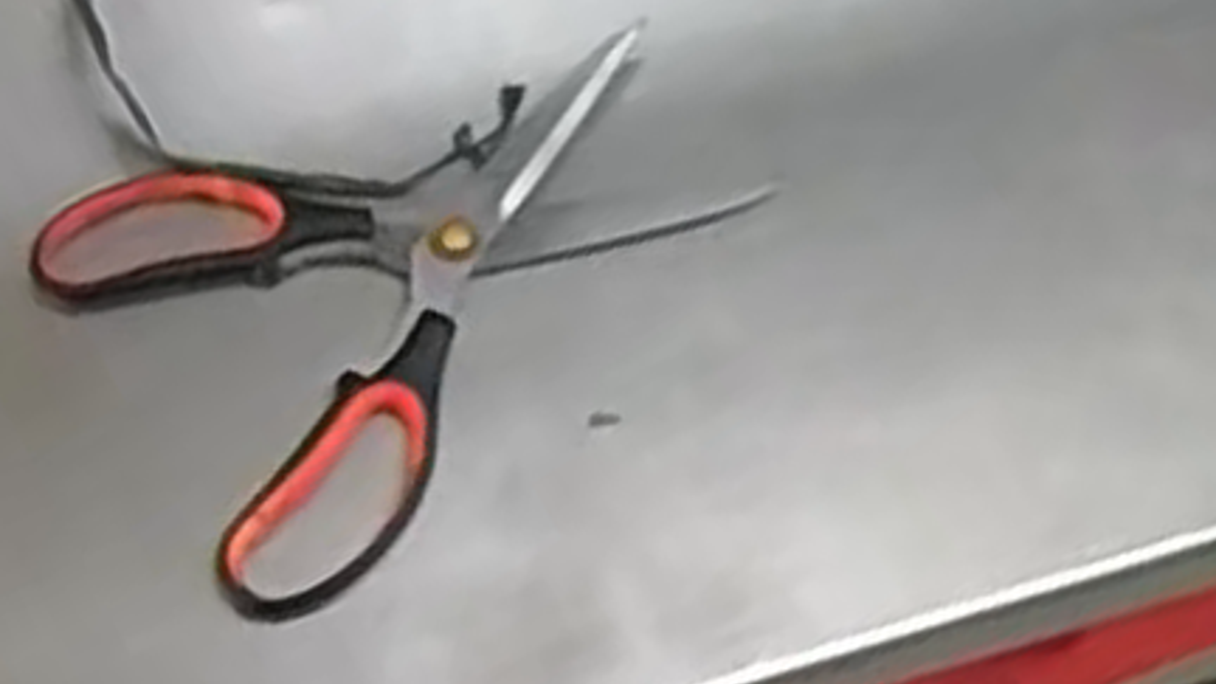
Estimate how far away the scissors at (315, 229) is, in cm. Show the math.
Opposite edges: (228, 521), (767, 195)
Real size parallel to the image plane ≈ 20.4 cm
Apparent size = √((767 − 228)² + (521 − 195)²) = 630 px
Focal length ≈ 2050 px
Distance = focal length × real size ÷ apparent size = 2050 × 20.4 ÷ 630 = 66.4 cm
